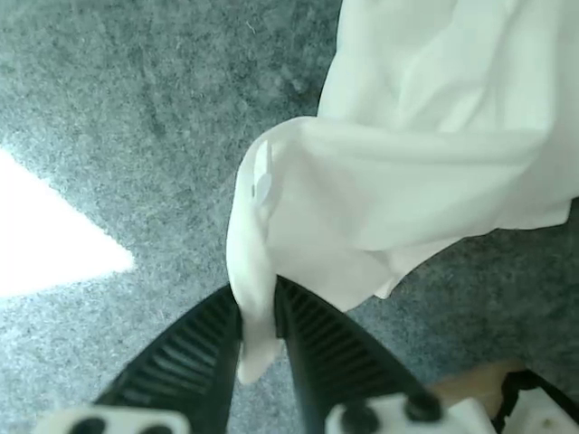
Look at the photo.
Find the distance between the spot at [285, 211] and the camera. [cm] 13.9cm.
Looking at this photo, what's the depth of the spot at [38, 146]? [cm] 18.2cm.
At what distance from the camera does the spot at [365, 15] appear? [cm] 14.5cm.
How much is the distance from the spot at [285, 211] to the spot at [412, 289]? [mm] 76mm.
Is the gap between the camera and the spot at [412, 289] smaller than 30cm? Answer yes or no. Yes.
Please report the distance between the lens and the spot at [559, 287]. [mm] 173mm.
